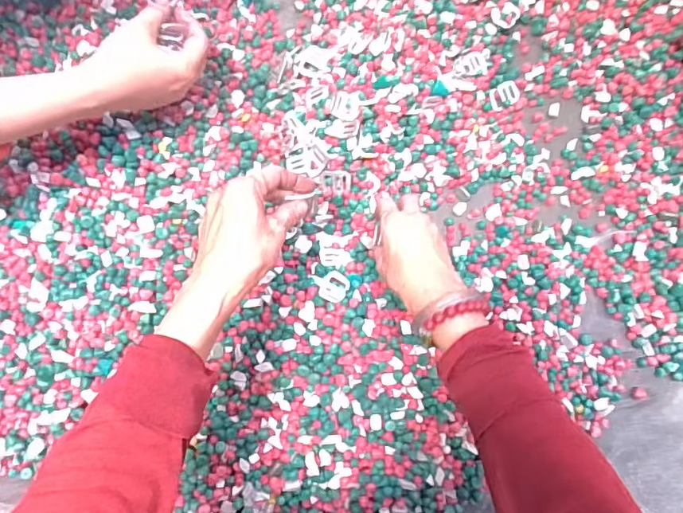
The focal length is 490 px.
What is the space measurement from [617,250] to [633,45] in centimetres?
22.6

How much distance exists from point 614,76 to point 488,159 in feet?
0.54

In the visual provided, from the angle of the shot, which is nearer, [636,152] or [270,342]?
[270,342]

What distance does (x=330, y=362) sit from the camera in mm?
478

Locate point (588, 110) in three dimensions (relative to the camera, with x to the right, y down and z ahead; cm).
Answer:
(27.5, -16.2, 54.6)

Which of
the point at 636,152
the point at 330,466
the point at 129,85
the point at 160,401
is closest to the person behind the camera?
the point at 160,401

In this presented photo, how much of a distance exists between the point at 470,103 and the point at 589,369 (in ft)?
1.00

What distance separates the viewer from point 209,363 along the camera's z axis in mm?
493

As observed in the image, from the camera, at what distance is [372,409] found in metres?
0.48

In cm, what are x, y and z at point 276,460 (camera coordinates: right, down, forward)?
(-6.3, 19.7, 47.5)

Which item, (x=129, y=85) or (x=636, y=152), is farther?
(x=636, y=152)

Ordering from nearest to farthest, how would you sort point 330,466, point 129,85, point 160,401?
1. point 160,401
2. point 129,85
3. point 330,466

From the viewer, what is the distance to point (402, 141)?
511 mm

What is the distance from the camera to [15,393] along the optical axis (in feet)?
1.56

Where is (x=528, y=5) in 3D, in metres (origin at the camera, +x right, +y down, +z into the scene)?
(0.215, -0.288, 0.566)

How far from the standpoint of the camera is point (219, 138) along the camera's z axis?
52.2 cm

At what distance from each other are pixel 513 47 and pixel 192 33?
13.93 inches

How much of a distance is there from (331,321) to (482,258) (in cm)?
17.3

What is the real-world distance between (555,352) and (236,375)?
1.047 ft

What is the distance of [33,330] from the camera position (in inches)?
19.46

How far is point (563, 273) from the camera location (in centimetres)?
50.8

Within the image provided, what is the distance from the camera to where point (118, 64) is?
15.70 inches

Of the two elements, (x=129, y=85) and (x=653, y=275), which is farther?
(x=653, y=275)
